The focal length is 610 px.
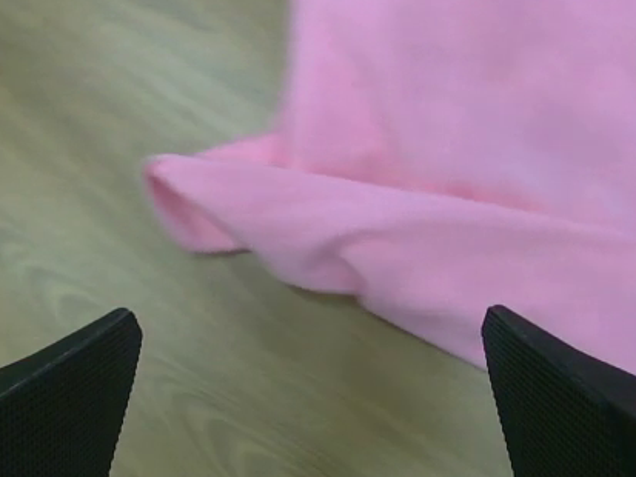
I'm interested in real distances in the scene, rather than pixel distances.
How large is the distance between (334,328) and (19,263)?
147 mm

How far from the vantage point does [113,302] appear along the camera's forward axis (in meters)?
0.27

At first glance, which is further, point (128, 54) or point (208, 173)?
point (128, 54)

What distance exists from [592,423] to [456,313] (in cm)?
16.5

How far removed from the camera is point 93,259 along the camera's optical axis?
0.900 ft

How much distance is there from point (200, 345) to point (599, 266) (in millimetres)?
171

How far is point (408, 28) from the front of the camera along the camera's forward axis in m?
0.26

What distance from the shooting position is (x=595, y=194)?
250 mm

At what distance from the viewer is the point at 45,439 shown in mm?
104

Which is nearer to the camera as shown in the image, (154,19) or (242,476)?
(242,476)

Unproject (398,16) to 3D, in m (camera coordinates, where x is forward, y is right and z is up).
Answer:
(0.260, 0.034, 0.095)

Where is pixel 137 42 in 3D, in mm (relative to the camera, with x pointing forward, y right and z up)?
(282, -83, 90)

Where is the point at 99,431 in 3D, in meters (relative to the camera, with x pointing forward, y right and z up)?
(0.126, -0.045, -0.040)

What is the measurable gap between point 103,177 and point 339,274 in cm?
11.6

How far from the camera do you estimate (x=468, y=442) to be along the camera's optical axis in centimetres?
24.8

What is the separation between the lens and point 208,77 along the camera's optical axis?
0.28m

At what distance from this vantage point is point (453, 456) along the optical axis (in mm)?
248

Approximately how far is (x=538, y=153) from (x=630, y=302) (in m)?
0.07

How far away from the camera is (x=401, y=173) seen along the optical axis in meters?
0.26

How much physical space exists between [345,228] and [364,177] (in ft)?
0.08

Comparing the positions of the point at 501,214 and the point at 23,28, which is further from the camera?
the point at 23,28
